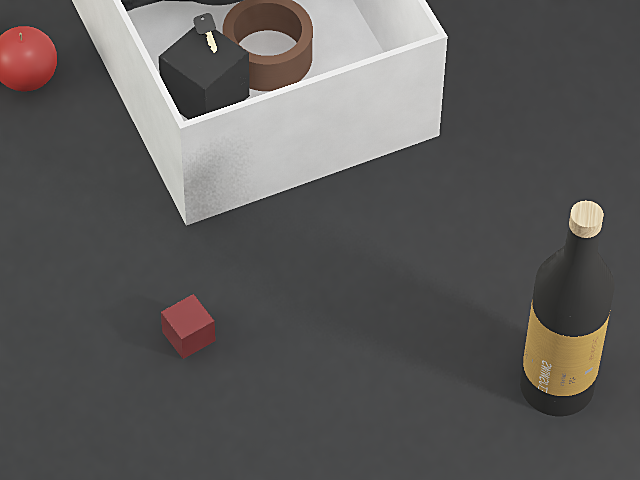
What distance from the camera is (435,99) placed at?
257.7 centimetres

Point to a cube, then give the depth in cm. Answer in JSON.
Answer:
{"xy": [188, 326], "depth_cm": 244.2}

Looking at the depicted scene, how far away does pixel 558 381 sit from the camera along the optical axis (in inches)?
93.60

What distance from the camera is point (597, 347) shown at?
2347mm

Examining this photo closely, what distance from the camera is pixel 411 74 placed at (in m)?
2.521

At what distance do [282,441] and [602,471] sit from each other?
32.1cm

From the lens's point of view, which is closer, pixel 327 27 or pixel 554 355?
pixel 554 355

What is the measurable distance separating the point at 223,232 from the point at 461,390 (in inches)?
12.40

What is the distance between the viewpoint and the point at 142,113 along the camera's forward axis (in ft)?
8.459

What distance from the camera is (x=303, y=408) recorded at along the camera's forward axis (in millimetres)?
2435

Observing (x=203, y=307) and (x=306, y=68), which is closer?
(x=203, y=307)

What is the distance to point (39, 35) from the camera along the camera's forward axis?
2631mm

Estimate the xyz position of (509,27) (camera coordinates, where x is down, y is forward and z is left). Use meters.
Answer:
(-0.241, 2.724, -0.215)

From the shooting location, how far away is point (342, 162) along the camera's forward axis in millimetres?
2595

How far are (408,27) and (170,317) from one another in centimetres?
41.8

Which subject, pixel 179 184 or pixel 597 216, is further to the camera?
pixel 179 184

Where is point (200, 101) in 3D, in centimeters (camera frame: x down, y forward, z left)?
(-15.0, 259.1, 12.9)

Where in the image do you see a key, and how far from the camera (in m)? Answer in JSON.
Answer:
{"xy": [206, 28], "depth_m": 2.599}

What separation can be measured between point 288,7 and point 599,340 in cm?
57.7
